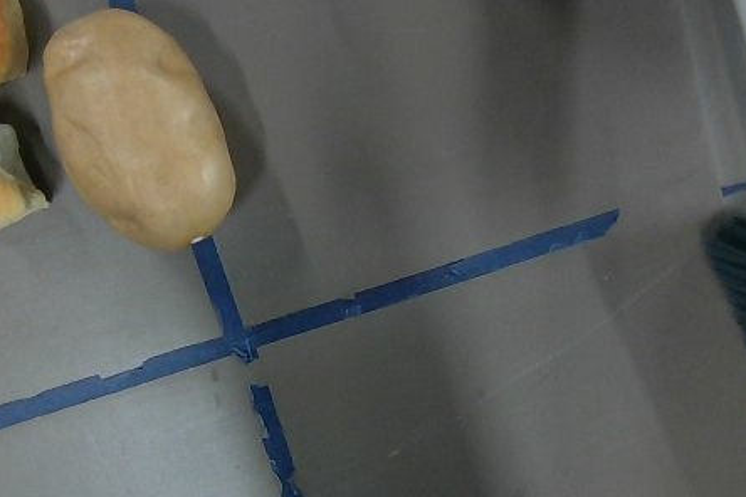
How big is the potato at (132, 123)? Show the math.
True size ≈ 9.0 cm
Edge pixels: (83, 18), (189, 243)
Size in the image = sqrt((189 - 83)^2 + (243 - 18)^2) = 249 px
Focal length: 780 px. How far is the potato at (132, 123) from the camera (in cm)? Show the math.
Distance from the camera = focal length * true size / size in the image = 780 * 9.0 / 249 = 28.2 cm
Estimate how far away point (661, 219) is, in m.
0.365
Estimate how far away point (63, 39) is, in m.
0.283
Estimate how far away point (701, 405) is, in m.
0.381
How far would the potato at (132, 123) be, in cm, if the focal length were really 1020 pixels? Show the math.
Distance from the camera = focal length * true size / size in the image = 1020 * 9.0 / 249 = 36.9 cm
